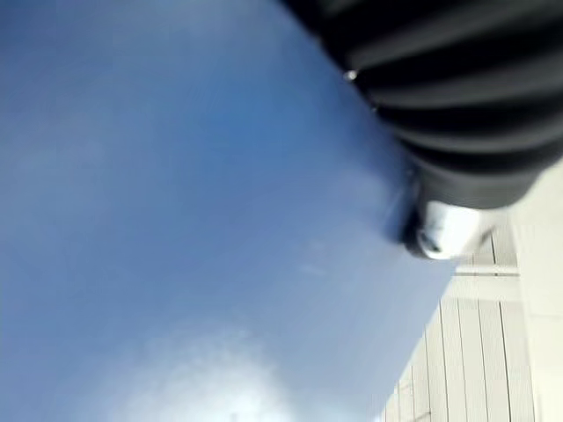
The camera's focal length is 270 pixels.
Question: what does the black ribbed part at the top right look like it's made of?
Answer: It looks like black rubber or plastic.

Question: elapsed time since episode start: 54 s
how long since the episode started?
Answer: It has been 54 s since the episode started.

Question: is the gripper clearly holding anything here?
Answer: No clear grasp is visible, though the metallic tip of the black ribbed part is close to or touching the smooth blue surface.

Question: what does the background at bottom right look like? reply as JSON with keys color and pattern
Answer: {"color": "white", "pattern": "panels or planks with thin dark lines"}

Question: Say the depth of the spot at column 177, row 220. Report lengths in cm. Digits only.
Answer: 6.2

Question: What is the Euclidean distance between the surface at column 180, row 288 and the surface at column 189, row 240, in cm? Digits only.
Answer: 1.2

